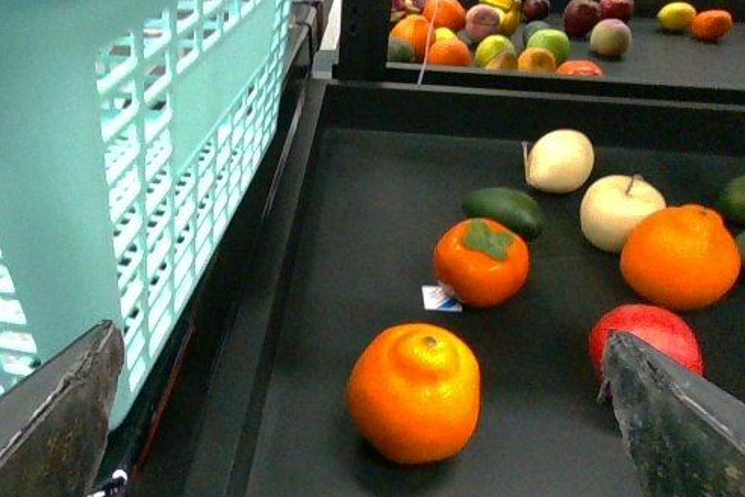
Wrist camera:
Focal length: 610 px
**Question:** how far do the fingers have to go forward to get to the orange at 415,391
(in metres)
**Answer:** 0.216 metres.

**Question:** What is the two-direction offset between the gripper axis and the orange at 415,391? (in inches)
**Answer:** Move the gripper 2.5 inches right and 9.2 inches down.

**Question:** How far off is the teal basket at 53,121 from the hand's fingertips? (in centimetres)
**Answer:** Estimated at 10.8 centimetres.

